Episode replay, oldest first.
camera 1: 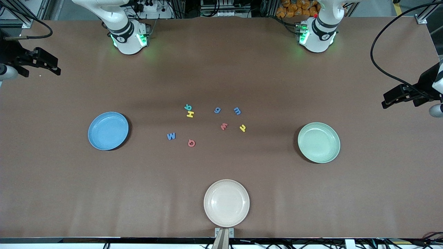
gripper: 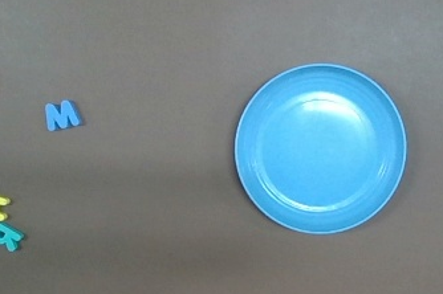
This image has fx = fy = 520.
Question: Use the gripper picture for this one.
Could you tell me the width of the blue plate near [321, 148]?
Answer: 19.8 cm

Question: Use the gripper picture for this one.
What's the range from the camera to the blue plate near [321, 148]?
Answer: 60.6 cm

